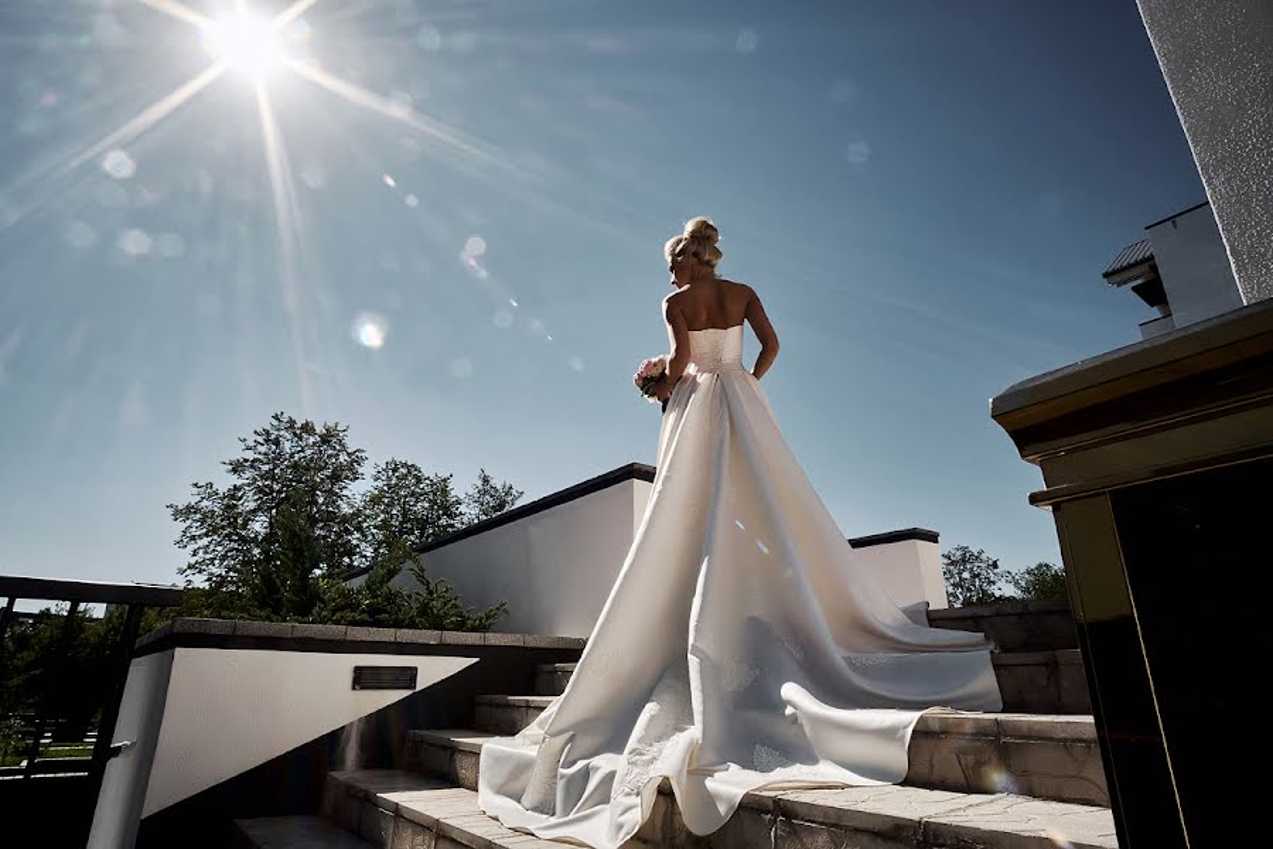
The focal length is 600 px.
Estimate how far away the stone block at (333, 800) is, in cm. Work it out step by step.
Edge pixels: (337, 773), (330, 820)
Real size: about 28.7 cm
Apparent size = sqrt((337 - 330)^2 + (820 - 773)^2) = 48 px
Depth = focal length * real size / apparent size = 600 * 28.7 / 48 = 358.8 cm
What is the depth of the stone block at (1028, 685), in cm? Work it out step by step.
Edge pixels: (999, 688), (1059, 688)
Real size: about 22.1 cm
Apparent size = 1059 - 999 = 60 px
Depth = focal length * real size / apparent size = 600 * 22.1 / 60 = 221.0 cm
